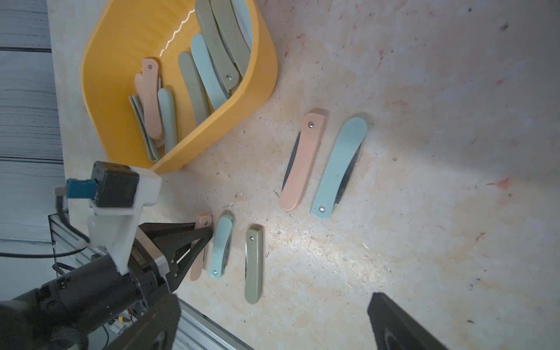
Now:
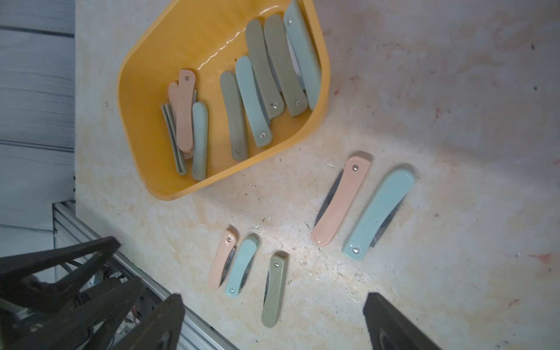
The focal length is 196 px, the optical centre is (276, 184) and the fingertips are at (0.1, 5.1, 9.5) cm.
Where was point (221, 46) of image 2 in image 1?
[176, 29]
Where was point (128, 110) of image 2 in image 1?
[94, 103]
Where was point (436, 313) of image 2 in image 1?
[408, 262]
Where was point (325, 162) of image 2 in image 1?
[285, 126]
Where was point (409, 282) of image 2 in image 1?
[377, 234]
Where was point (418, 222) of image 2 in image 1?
[378, 170]
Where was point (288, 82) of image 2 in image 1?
[239, 51]
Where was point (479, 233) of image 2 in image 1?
[437, 170]
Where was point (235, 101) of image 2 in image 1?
[194, 80]
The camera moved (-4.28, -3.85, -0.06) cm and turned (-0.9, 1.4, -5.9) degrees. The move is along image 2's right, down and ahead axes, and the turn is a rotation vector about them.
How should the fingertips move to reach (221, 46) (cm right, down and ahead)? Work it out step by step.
Match in image 1: (176, 29)
Lens distortion: small
With the camera's turn undone = (176, 29) rotated by (0.9, -1.4, 5.9) degrees = (186, 12)
Disparity in x = 186 - 221 = -35 px
Pixels from centre = 186 - 276 = -90 px
Depth = (focal length * move right - pixels from centre * move ahead) / disparity = (196 * (-4.28) - (-90) * (-0.06)) / (-35) = (-838.88 - 5.4) / (-35) = -844.28 / (-35) = 24.1 cm
Right of the camera: about -6.7 cm
Down from the camera: about -15.9 cm
From the fingertips = (right, down, depth) - fingertips = (-6.7, -15.9, 24.1) - (0.1, 5.1, 9.5) = (-6.8, -21.0, 14.6) cm
Between the fingers? no
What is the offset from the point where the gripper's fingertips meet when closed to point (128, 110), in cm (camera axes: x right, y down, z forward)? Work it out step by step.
Match in image 1: (94, 103)
Lens distortion: small
With the camera's turn undone = (94, 103) rotated by (0.9, -1.4, 5.9) degrees = (93, 78)
Disparity in x = 93 - 128 = -35 px
Pixels from centre = 93 - 276 = -183 px
Depth = (focal length * move right - pixels from centre * move ahead) / disparity = (196 * (-4.28) - (-183) * (-0.06)) / (-35) = (-838.88 - 10.98) / (-35) = -849.86 / (-35) = 24.3 cm
Right of the camera: about -18.3 cm
Down from the camera: about -8.6 cm
From the fingertips = (right, down, depth) - fingertips = (-18.3, -8.6, 24.3) - (0.1, 5.1, 9.5) = (-18.4, -13.7, 14.8) cm
Between the fingers? no
